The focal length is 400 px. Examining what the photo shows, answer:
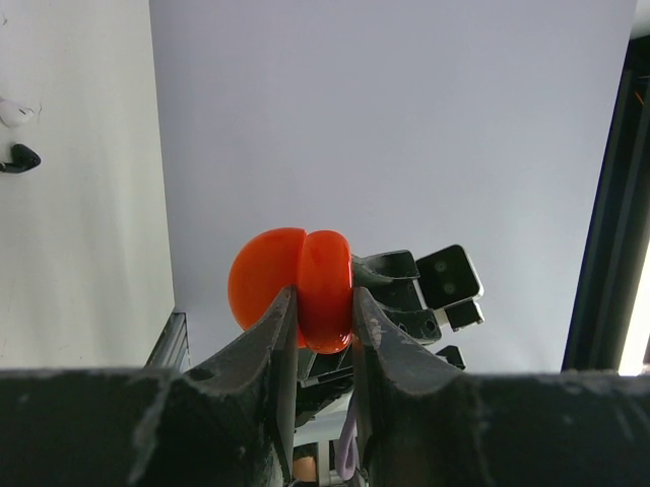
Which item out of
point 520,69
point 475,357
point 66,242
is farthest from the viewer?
point 475,357

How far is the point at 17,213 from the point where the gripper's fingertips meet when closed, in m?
0.231

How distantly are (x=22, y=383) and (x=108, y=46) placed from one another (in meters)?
0.492

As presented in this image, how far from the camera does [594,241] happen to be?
2340mm

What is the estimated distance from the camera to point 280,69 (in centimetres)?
70.1

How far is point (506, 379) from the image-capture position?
0.113ft

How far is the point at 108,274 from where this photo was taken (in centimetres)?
40.5

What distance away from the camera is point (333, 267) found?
0.456 ft

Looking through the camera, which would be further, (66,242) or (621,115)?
(621,115)

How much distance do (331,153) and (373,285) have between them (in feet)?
1.804

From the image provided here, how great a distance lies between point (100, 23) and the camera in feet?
1.314

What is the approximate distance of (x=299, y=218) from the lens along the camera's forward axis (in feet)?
2.546

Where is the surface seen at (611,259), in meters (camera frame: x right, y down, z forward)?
(1.694, 0.100, 2.367)

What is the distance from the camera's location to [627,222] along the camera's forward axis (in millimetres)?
2285

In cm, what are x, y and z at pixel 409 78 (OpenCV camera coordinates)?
(14.7, -30.9, 74.1)

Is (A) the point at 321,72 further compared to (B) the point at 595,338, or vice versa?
(B) the point at 595,338

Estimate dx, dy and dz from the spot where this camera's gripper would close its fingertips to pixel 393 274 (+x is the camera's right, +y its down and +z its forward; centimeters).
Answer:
(4.3, 0.2, 11.4)

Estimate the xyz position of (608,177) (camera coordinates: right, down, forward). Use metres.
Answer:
(1.600, -0.379, 2.259)

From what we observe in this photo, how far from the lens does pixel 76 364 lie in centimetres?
33.1

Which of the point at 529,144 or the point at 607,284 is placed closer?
the point at 529,144

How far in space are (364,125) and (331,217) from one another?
18.7 centimetres

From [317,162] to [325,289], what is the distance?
0.640m

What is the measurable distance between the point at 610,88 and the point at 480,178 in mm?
331

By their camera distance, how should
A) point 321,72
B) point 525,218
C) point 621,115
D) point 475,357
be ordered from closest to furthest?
1. point 321,72
2. point 525,218
3. point 475,357
4. point 621,115

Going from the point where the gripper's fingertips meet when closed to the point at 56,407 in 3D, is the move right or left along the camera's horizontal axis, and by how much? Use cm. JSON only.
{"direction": "left", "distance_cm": 2.0}

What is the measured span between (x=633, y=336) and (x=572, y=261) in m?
1.600

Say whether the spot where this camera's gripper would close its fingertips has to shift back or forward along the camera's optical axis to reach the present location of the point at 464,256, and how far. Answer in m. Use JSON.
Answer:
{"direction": "forward", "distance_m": 0.144}
